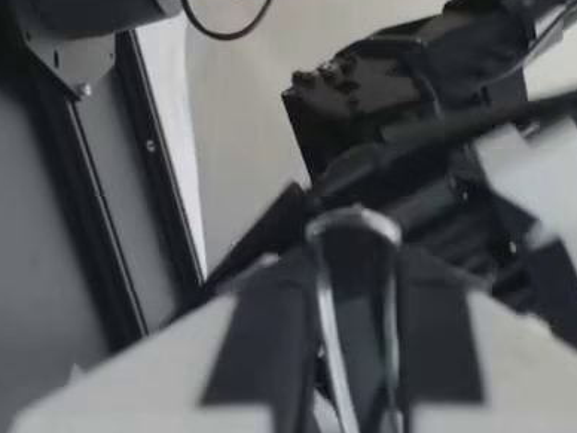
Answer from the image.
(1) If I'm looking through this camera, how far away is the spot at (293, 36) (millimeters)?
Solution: About 1080 millimeters.
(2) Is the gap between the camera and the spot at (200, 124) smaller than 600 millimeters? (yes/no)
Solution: No
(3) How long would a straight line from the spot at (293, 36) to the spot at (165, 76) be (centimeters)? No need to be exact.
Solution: Roughly 16 centimeters.
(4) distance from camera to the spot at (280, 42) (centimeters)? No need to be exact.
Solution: Depth: 108 centimeters.
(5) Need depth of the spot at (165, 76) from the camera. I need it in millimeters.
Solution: I'd say 1015 millimeters.
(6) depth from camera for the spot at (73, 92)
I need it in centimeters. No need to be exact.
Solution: 68 centimeters from the camera.
